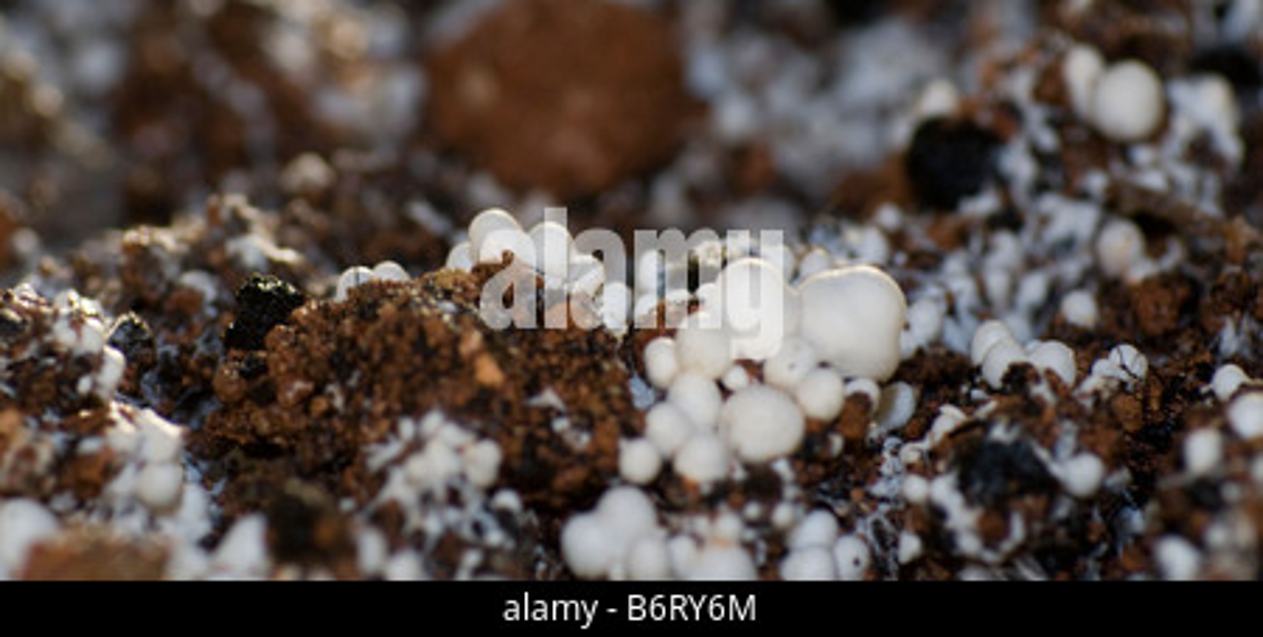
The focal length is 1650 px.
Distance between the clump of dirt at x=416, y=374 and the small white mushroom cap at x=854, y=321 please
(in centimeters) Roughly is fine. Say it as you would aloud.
Six centimetres
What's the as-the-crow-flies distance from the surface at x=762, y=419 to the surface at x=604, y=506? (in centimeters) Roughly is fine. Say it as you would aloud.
Two centimetres
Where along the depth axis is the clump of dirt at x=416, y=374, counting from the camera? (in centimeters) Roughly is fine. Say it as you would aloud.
Twenty centimetres
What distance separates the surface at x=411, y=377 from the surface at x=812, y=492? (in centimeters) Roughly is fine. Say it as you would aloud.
Five centimetres
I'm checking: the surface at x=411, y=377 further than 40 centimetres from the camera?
No
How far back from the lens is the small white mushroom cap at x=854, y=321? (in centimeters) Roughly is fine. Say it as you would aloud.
Twenty-one centimetres
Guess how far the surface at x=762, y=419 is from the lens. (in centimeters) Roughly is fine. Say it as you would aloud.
Twenty centimetres
